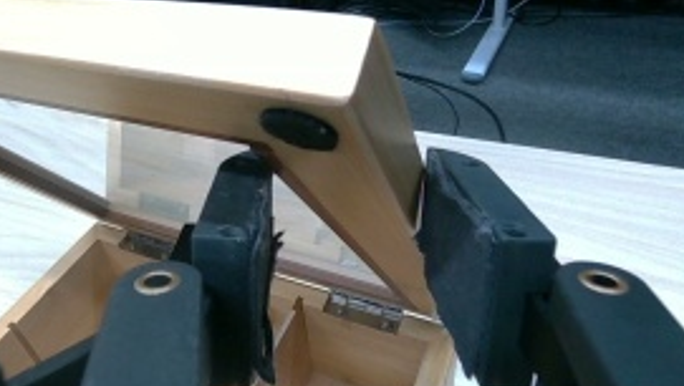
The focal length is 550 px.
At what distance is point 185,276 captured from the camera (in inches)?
2.74

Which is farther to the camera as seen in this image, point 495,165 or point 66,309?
point 495,165

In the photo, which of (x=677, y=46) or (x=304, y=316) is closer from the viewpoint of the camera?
(x=304, y=316)

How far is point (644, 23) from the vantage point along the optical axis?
206.0 centimetres

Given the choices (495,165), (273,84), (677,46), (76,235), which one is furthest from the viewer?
(677,46)

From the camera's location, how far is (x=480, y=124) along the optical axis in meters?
1.651

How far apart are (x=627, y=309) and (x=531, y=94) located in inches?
71.16

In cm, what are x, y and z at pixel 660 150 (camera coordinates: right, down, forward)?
(84.2, -11.7, 151.2)

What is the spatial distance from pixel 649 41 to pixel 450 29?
68.3cm

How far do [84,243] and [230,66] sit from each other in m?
0.285

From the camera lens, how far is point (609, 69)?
1.834 meters

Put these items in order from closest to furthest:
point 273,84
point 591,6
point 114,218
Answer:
point 273,84 → point 114,218 → point 591,6

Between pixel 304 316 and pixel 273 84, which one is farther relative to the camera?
pixel 304 316

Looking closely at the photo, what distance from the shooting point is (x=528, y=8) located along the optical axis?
7.273ft

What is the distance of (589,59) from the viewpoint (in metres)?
1.890

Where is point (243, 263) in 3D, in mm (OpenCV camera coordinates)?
(-13, 9, 73)

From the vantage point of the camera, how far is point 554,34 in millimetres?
2042

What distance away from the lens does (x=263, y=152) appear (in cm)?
9.3

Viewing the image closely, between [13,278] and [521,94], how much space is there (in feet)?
5.298

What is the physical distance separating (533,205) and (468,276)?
380 mm

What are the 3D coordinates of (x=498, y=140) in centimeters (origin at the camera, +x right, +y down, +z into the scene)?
(44.2, -15.3, 158.9)

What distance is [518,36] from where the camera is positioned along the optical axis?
205.1 cm

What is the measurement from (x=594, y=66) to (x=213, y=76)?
2.008m
